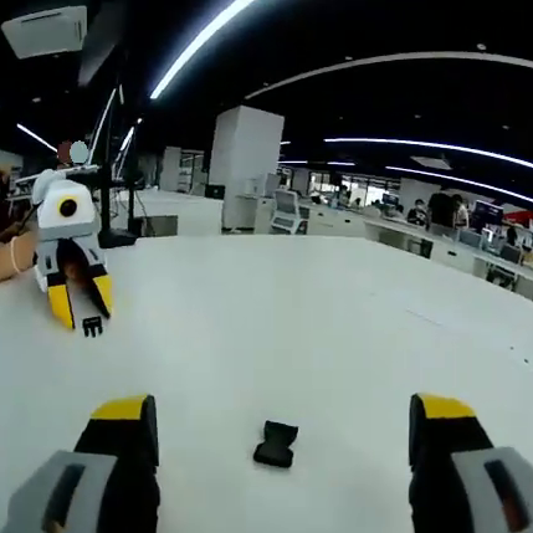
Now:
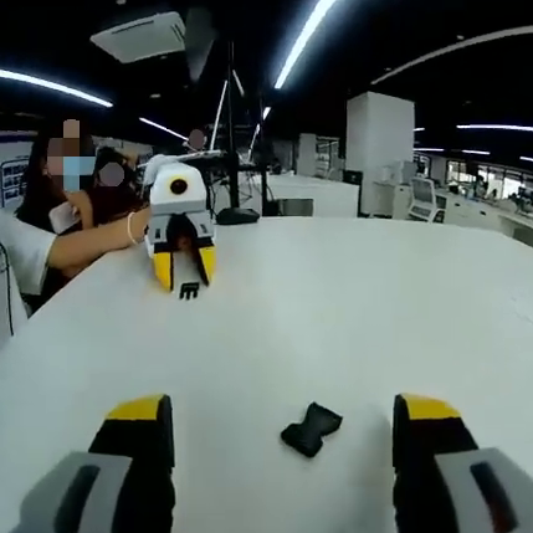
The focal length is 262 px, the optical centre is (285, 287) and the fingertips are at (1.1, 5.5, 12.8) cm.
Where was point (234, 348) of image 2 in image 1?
[161, 384]
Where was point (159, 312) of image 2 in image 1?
[66, 352]
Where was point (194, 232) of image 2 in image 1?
[85, 260]
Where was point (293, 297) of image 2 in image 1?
[199, 324]
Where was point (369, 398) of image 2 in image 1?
[311, 410]
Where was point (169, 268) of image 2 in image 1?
[67, 303]
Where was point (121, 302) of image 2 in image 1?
[23, 344]
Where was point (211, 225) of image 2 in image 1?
[100, 250]
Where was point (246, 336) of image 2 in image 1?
[168, 369]
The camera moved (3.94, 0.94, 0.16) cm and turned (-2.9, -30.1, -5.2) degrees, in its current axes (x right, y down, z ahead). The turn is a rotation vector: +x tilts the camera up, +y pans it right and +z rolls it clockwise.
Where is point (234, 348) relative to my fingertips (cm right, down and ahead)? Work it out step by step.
Same point in image 1: (161, 384)
Lens distortion: too large to triangulate
Depth ≈ 18.7 cm
Right of the camera ≈ -3.8 cm
Down from the camera ≈ 4.5 cm
From the fingertips = (right, down, depth) - fingertips = (-3.8, 4.5, 18.7) - (1.1, 5.5, 12.8) = (-4.9, -1.0, 5.9) cm
Would the fingertips close on that exact spot? no
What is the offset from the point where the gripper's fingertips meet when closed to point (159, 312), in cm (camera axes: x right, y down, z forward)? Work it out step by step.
Same point in image 1: (66, 352)
Lens distortion: too large to triangulate
Depth ≈ 22.8 cm
Right of the camera ≈ -11.9 cm
Down from the camera ≈ 2.4 cm
From the fingertips = (right, down, depth) - fingertips = (-11.9, 2.4, 22.8) - (1.1, 5.5, 12.8) = (-13.0, -3.1, 10.0) cm
Would the fingertips close on that exact spot? no
